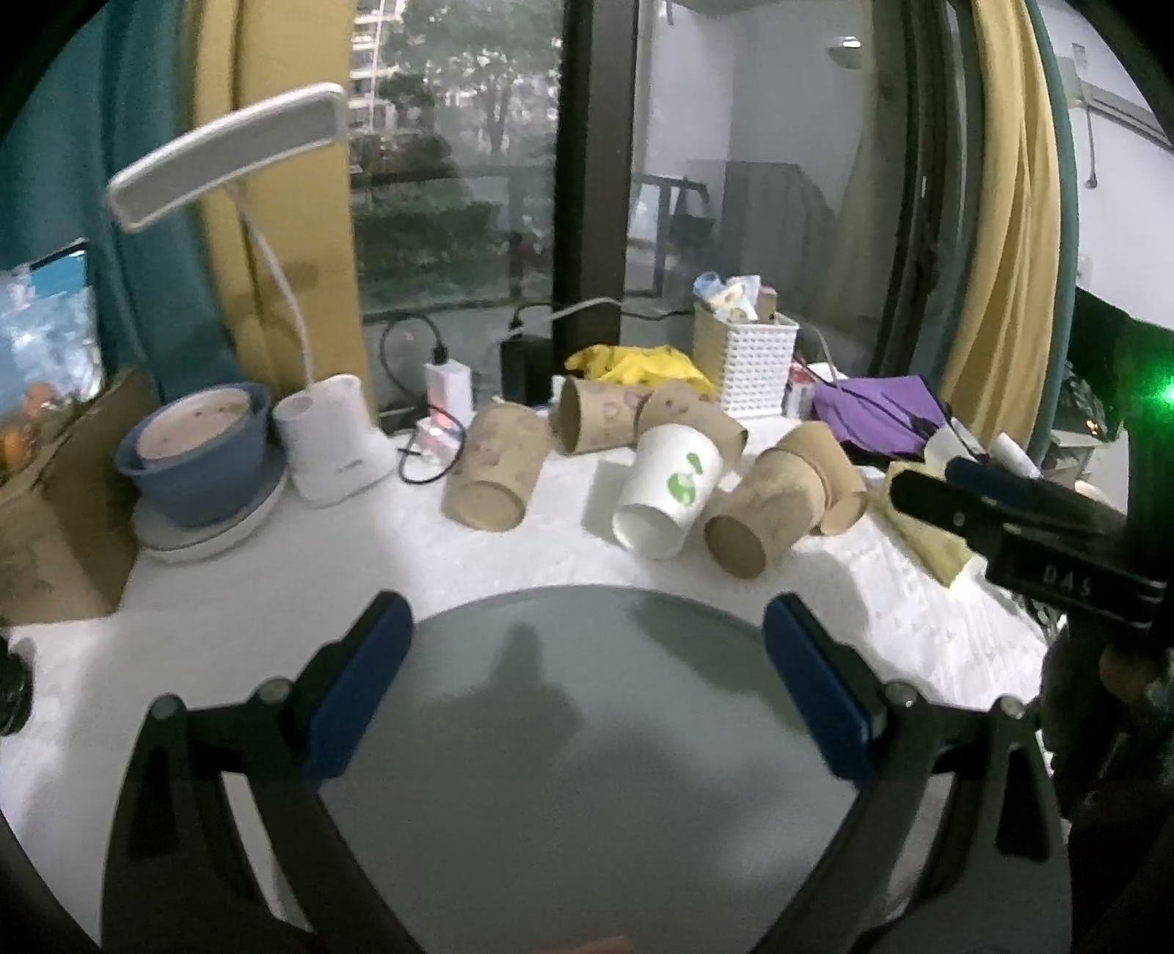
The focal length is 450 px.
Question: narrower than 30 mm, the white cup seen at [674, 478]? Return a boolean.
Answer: false

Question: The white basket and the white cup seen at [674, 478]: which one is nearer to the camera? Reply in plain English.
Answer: The nearer to the camera, of the white basket and the white cup seen at [674, 478], is the white cup.

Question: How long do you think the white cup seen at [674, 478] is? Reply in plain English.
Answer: The object referred to as the white cup seen at [674, 478] is roughly 101 mm long.

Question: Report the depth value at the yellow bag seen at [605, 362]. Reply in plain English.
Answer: Along the camera's viewing axis, the yellow bag seen at [605, 362] is 462 mm out.

